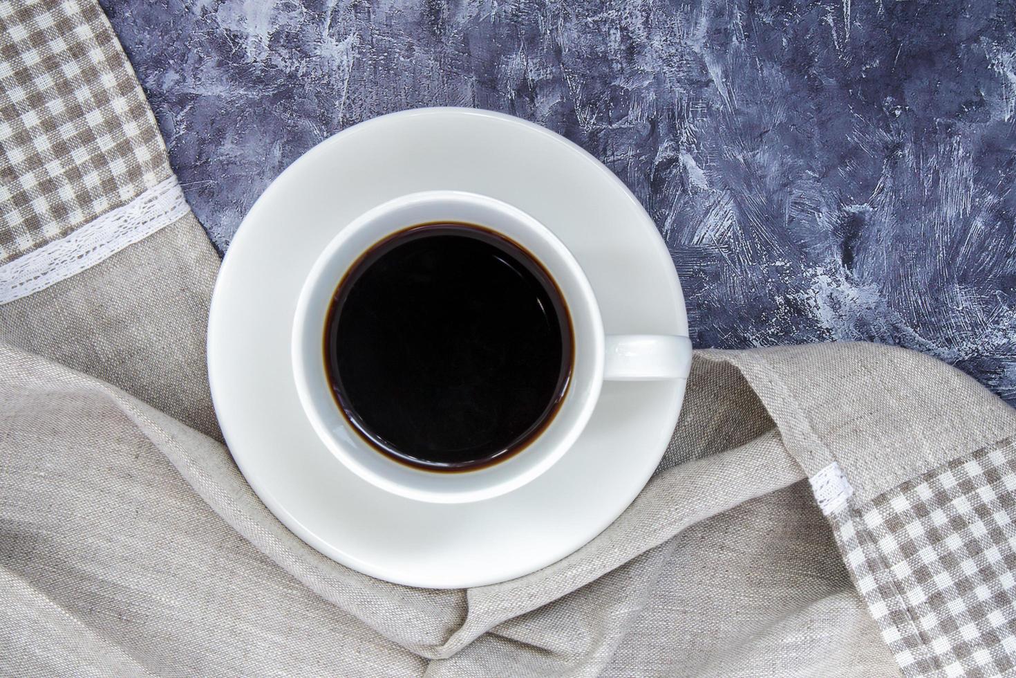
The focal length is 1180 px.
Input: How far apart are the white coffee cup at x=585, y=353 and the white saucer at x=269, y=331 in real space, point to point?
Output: Between the white coffee cup at x=585, y=353 and the white saucer at x=269, y=331, the distance is 4.0 inches.
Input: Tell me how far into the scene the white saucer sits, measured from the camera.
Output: From the viewpoint of this photo, the white saucer is 14.9 inches away.
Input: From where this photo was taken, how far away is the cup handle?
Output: Seen from the camera, the cup handle lies at a depth of 13.4 inches.
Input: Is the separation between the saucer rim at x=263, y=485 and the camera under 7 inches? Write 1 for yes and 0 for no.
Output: 0
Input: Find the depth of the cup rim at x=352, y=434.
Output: From where the picture was taken, the cup rim at x=352, y=434 is about 14.6 inches away.
